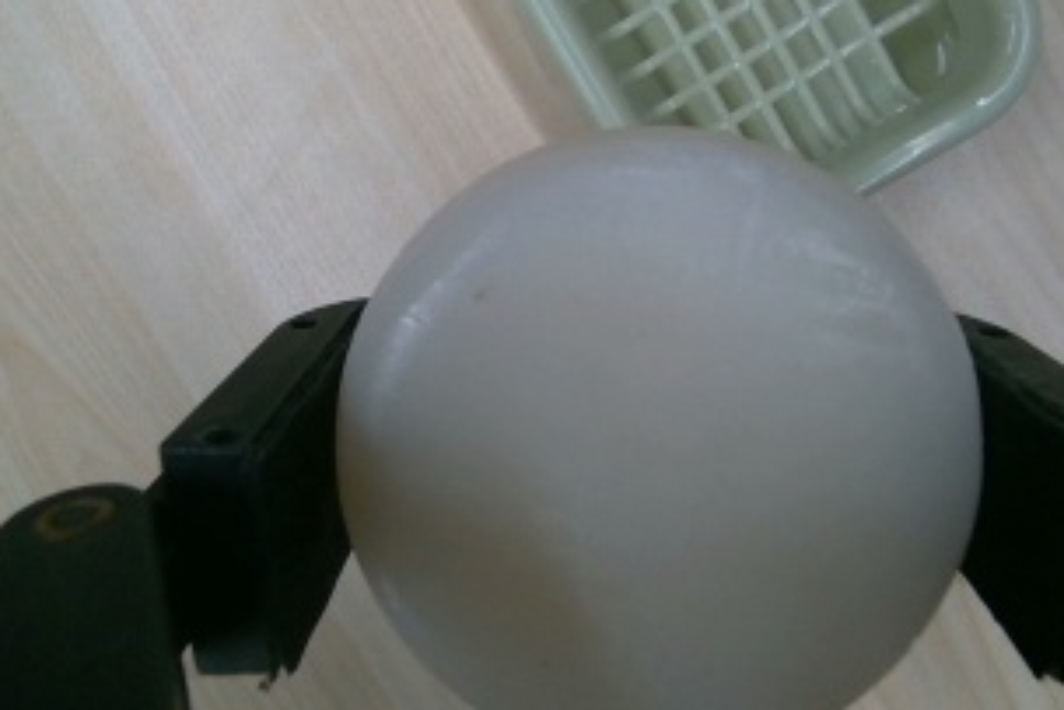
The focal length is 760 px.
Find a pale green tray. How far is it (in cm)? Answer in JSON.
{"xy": [1013, 36], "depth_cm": 14.8}
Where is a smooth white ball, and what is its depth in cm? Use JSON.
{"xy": [656, 396], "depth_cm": 7.1}
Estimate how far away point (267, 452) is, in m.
0.067
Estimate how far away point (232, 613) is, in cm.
6.9
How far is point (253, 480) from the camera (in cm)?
6.5
